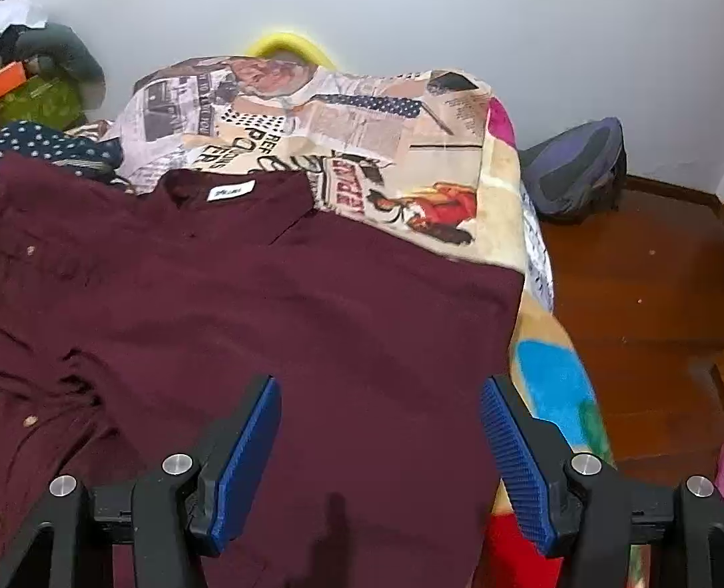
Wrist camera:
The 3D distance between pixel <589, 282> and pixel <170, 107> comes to 120.0 cm.
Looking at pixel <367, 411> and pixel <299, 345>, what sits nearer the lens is pixel <367, 411>.
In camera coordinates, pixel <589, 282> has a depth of 112.8 cm.
